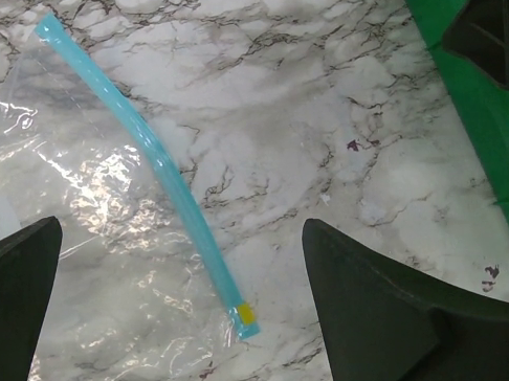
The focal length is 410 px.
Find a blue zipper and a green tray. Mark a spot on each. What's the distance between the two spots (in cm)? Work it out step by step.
Blue zipper: at (50, 29), depth ≈ 26.1 cm
Green tray: at (490, 110), depth ≈ 26.0 cm
Difference in the image plane ≈ 28.6 cm
Depth difference = 26.1 - 26.0 = 0.1 cm
Straight-line distance = √(difference in the image plane² + depth difference²) = √(28.6² + 0.1²) = 28.6 cm
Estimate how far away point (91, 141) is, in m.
0.32
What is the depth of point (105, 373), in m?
0.30
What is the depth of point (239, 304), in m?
0.29
